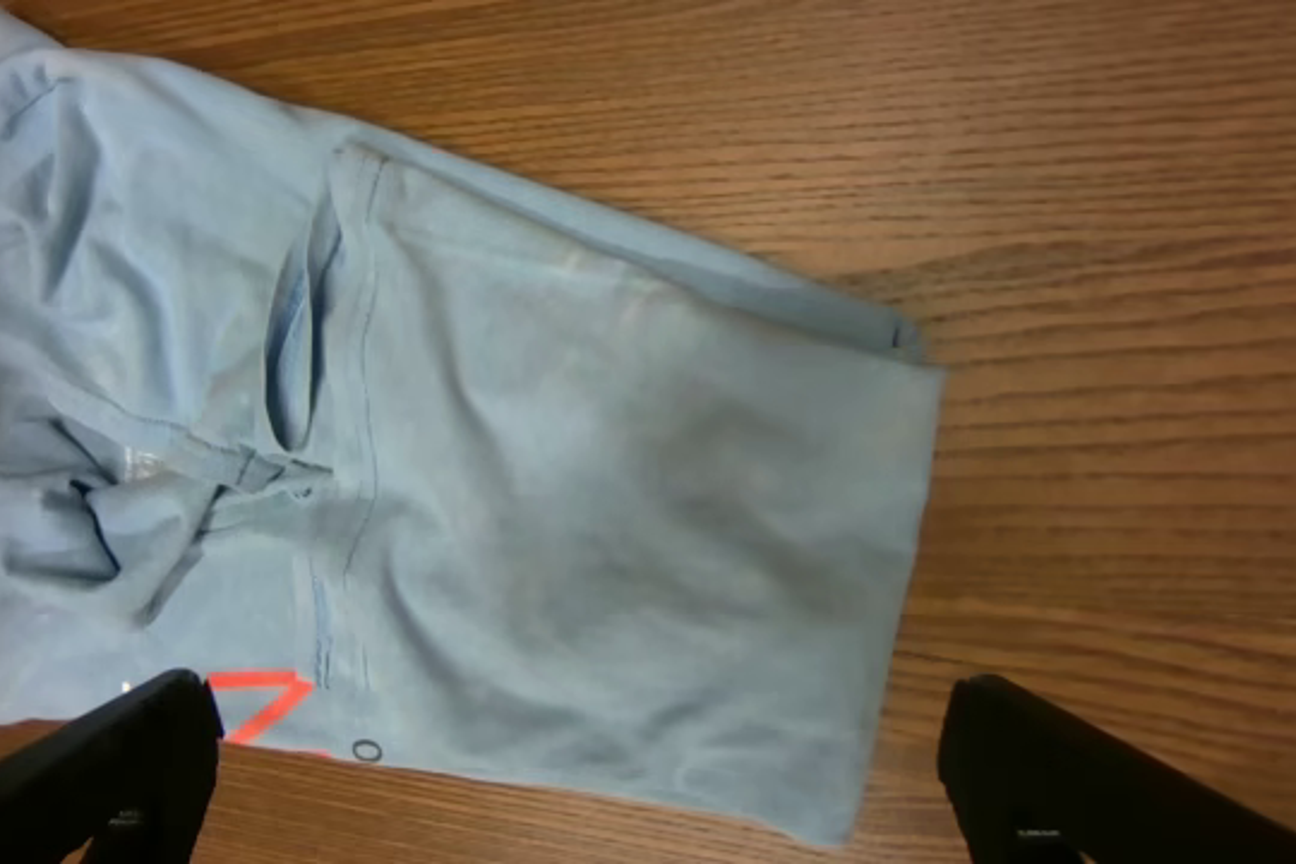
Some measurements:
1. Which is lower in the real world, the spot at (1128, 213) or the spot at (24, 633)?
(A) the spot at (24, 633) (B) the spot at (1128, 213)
B
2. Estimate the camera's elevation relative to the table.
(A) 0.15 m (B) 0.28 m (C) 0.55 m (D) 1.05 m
B
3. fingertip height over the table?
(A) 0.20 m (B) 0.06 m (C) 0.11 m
A
